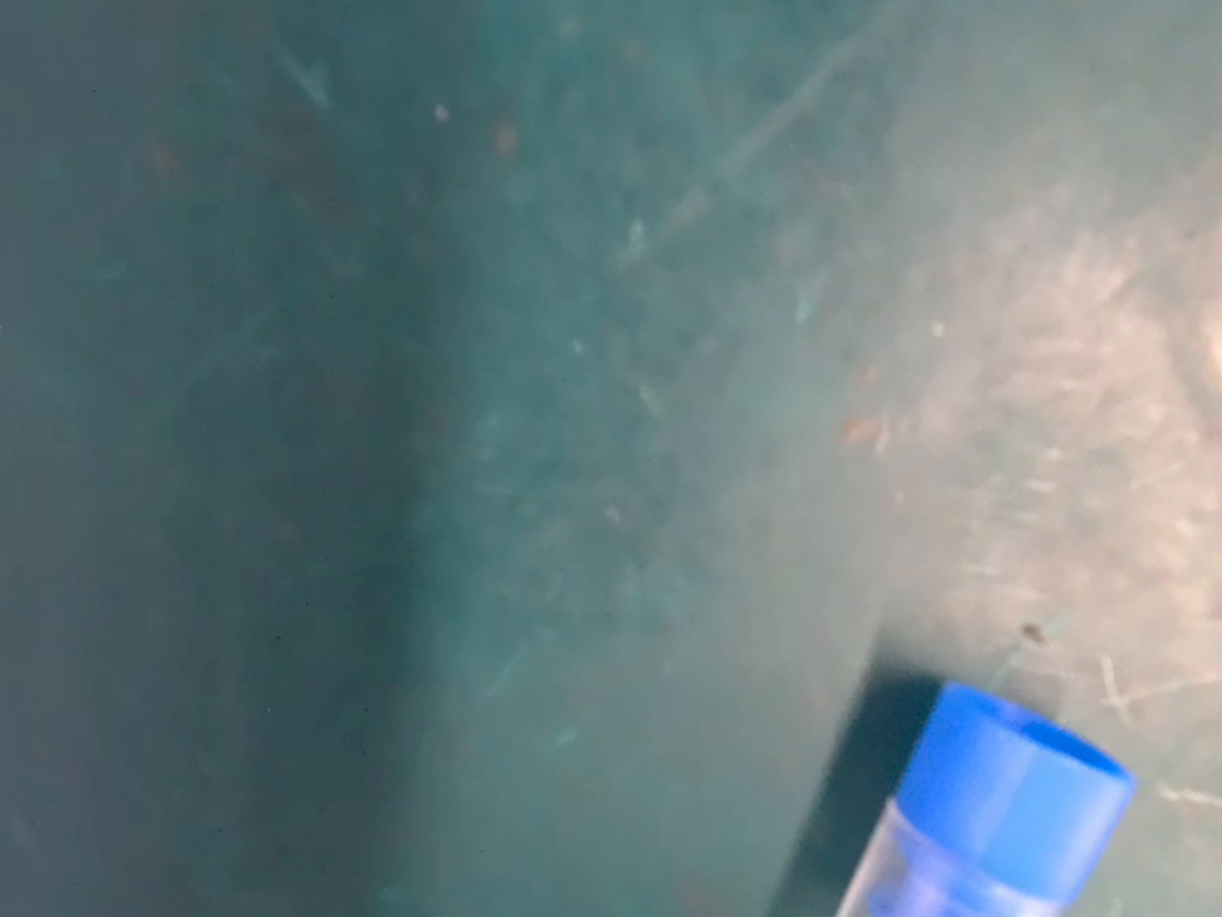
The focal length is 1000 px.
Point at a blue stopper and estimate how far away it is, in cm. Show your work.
Position in the image: (1011, 798)
Edge pixels: (898, 807), (1073, 895)
Apparent size = √((1073 - 898)² + (895 - 807)²) = 196 px
Physical size ≈ 1.6 cm
Depth = focal length · physical size / apparent size = 1000 · 1.6 / 196 = 8.2 cm
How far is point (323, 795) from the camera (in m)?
0.087
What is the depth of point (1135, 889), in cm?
8.9
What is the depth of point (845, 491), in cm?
8.1
